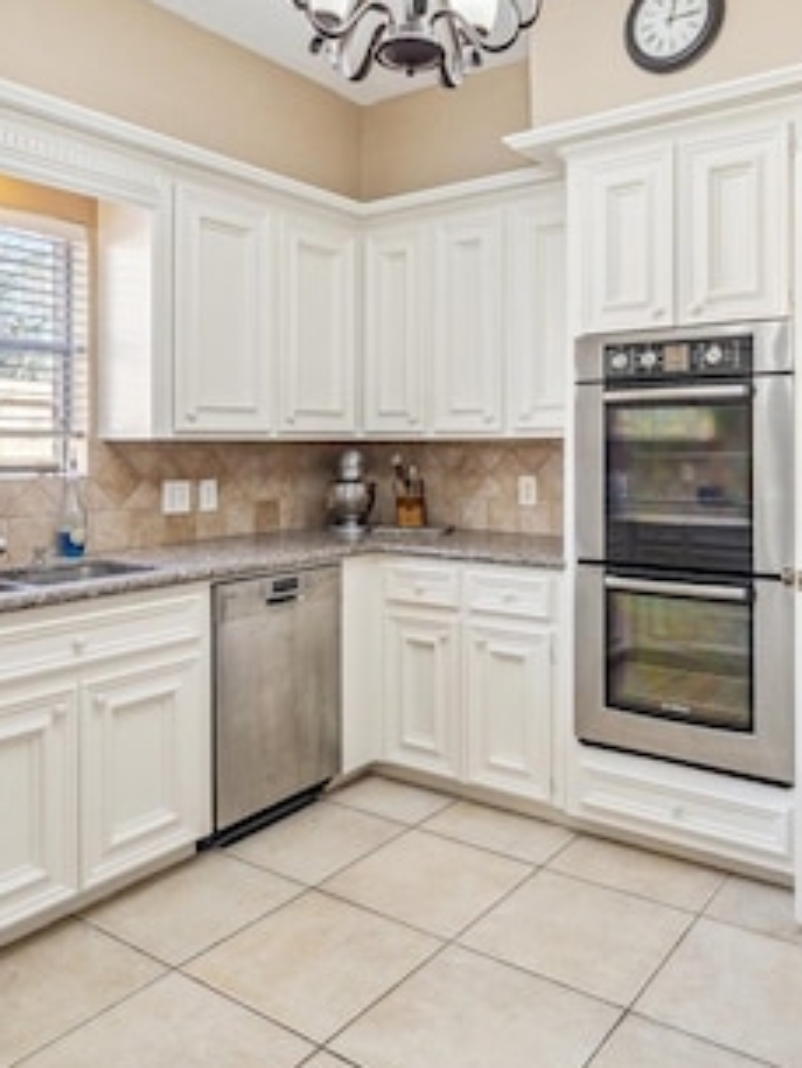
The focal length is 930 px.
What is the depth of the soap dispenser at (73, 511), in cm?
312.5
